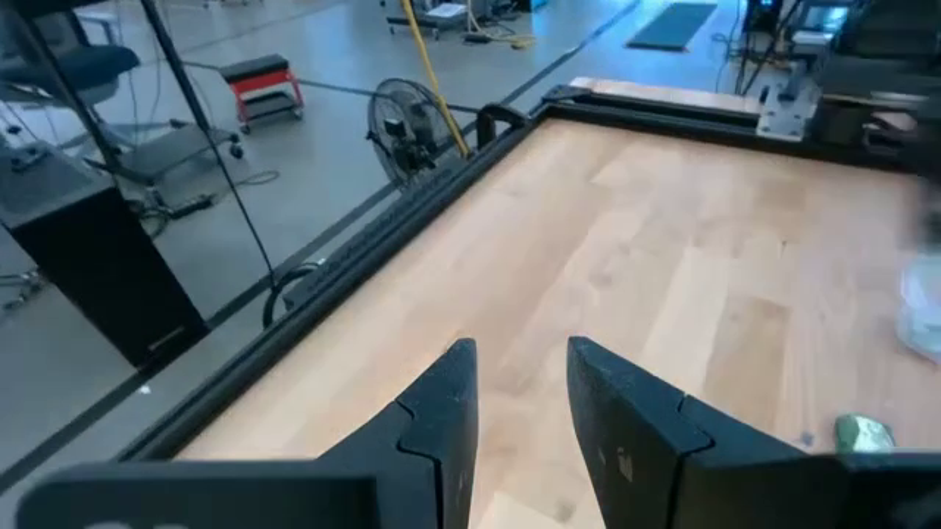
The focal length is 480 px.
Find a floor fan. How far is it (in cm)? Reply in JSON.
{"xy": [400, 128], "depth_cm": 177.2}
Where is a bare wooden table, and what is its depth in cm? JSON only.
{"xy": [647, 250], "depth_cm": 46.6}
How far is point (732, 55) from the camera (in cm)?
340.8
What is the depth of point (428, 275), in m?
0.458
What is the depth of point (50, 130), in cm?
277.7
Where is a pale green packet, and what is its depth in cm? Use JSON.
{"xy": [863, 432], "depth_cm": 29.7}
